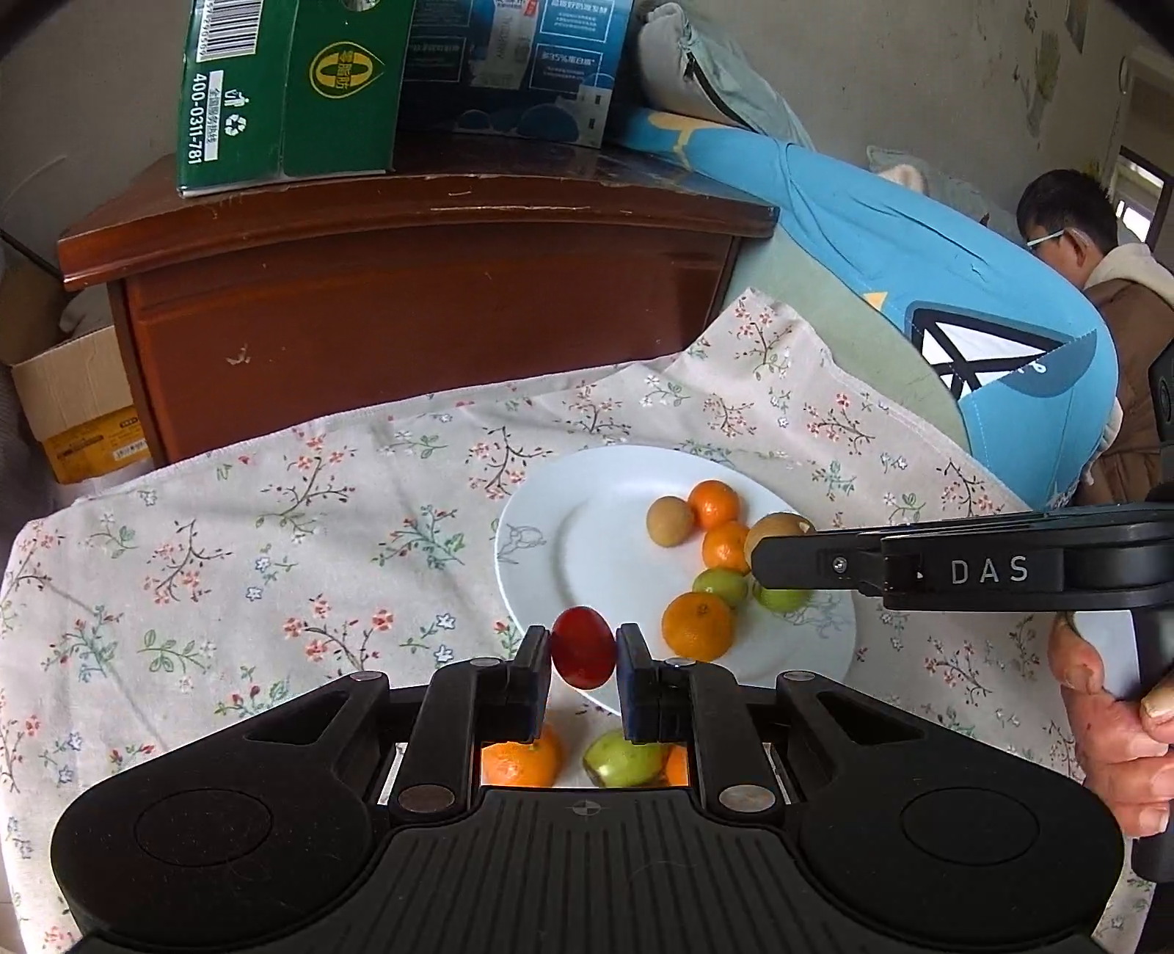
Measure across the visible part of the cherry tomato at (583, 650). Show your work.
True size ≈ 2.4 cm
Endpoints: (583, 607), (583, 689)
Size in pixels = 689 − 607 = 82 px
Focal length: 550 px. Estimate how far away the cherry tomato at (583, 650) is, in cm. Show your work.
Depth = focal length × true size / size in pixels = 550 × 2.4 / 82 = 16.1 cm
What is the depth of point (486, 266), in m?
0.31
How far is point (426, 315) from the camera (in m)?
0.32
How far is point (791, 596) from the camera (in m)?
0.28
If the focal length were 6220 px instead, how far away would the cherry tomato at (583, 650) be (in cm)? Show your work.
Depth = focal length × true size / size in pixels = 6220 × 2.4 / 82 = 182.0 cm
